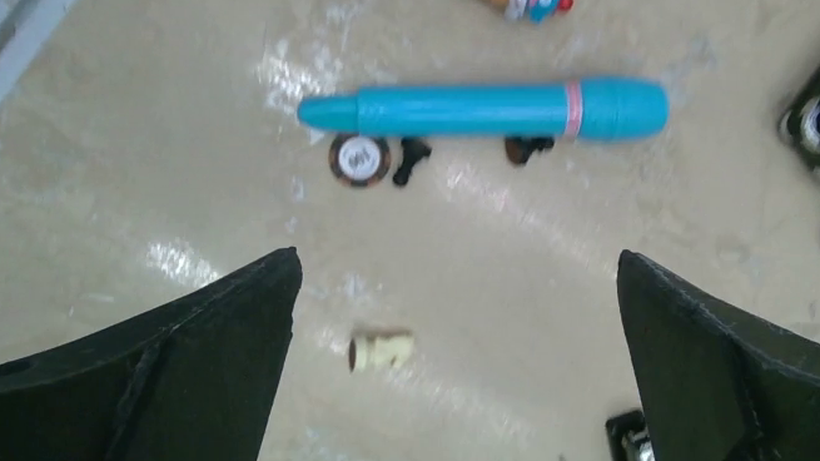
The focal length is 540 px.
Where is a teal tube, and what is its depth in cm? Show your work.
Location: (610, 109)
Edge pixels: (299, 108), (667, 108)
Size in pixels = 667 - 299 = 368 px
Actual size ≈ 23.3 cm
Distance = focal length · actual size / size in pixels = 540 · 23.3 / 368 = 34.2 cm
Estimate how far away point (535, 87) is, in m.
0.346
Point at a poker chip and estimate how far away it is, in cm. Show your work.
Location: (359, 154)
Edge pixels: (329, 160), (389, 160)
Size in pixels = 389 - 329 = 60 px
Actual size ≈ 3.8 cm
Distance = focal length · actual size / size in pixels = 540 · 3.8 / 60 = 34.2 cm
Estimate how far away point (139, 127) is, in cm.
32.5
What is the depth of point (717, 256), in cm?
41.5
